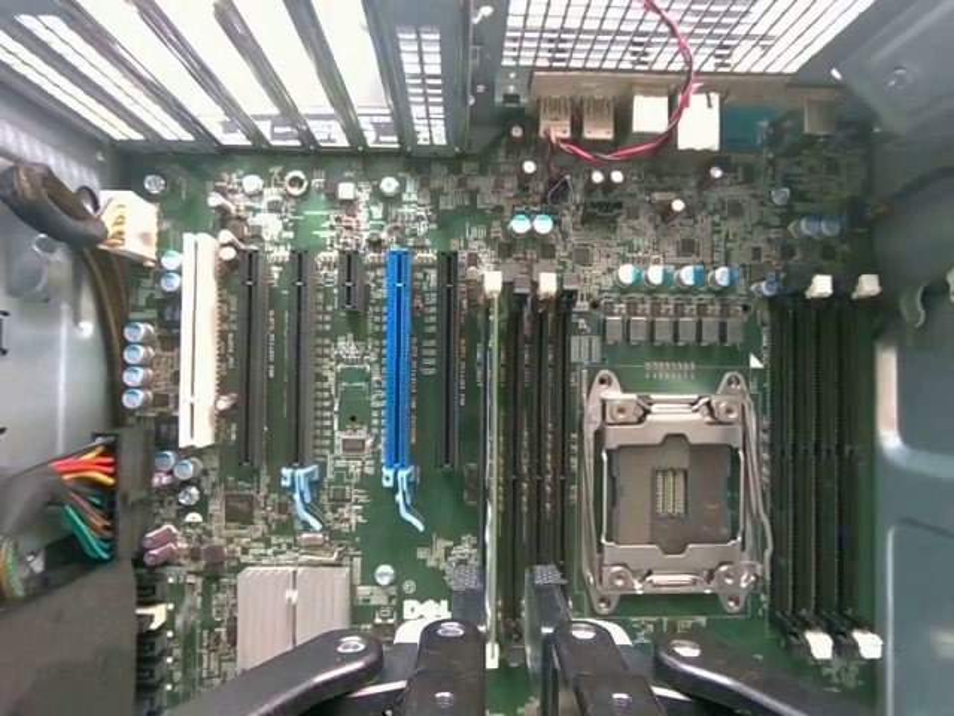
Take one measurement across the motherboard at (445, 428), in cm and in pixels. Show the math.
True size ≈ 30.7 cm
Opposite edges: (155, 438), (861, 415)
Size in pixels = sqrt((861 - 155)^2 + (438 - 415)^2) = 706 px
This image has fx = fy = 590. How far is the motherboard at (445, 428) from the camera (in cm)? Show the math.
Depth = focal length * true size / size in pixels = 590 * 30.7 / 706 = 25.7 cm
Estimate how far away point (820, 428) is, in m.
0.254
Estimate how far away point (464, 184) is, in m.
0.257
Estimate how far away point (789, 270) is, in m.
0.259
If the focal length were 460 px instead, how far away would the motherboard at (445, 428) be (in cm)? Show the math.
Depth = focal length * true size / size in pixels = 460 * 30.7 / 706 = 20.0 cm
